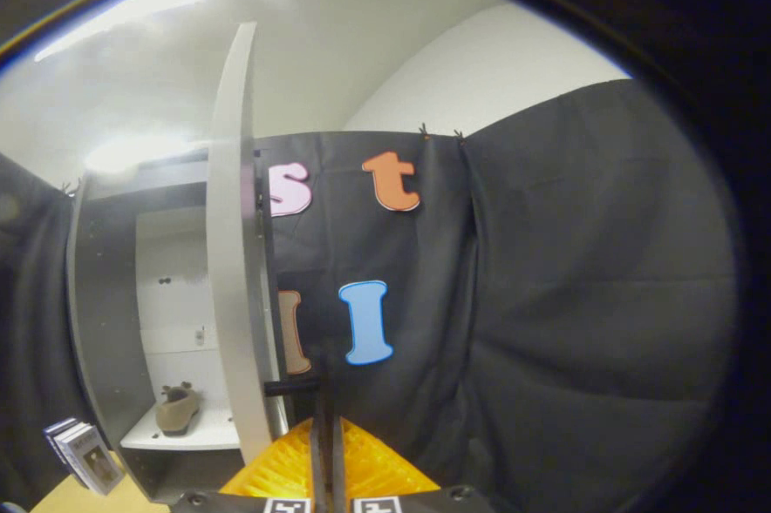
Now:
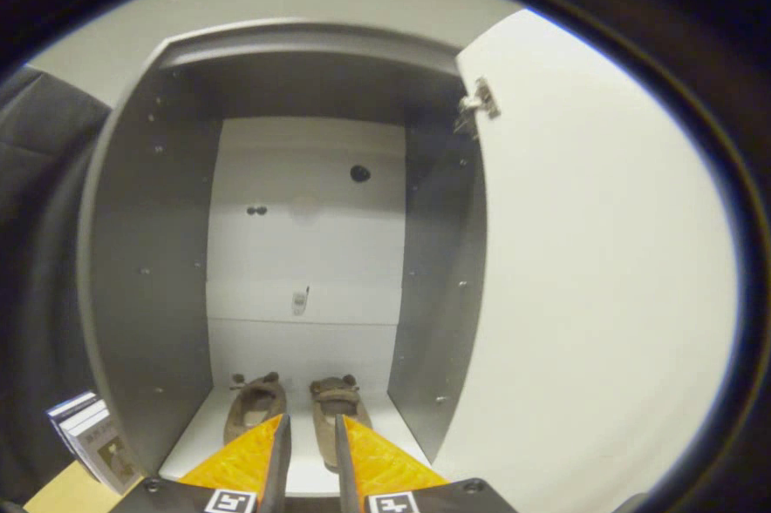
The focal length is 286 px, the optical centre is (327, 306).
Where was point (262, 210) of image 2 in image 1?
[168, 280]
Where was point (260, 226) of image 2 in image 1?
[168, 291]
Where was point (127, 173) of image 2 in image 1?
[88, 277]
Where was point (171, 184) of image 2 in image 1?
[110, 275]
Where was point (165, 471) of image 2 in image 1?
[126, 441]
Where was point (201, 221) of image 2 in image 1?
[132, 290]
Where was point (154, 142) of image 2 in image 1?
[97, 254]
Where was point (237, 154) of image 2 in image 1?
[148, 242]
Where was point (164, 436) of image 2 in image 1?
[125, 422]
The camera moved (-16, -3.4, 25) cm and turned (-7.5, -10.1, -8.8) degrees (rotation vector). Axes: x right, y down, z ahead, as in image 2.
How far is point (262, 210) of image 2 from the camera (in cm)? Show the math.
Same point in image 1: (168, 280)
Lens distortion: too large to triangulate
Depth ~ 45.4 cm
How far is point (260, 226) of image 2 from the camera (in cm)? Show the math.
Same point in image 1: (168, 291)
Lens distortion: too large to triangulate
Depth ~ 45.9 cm
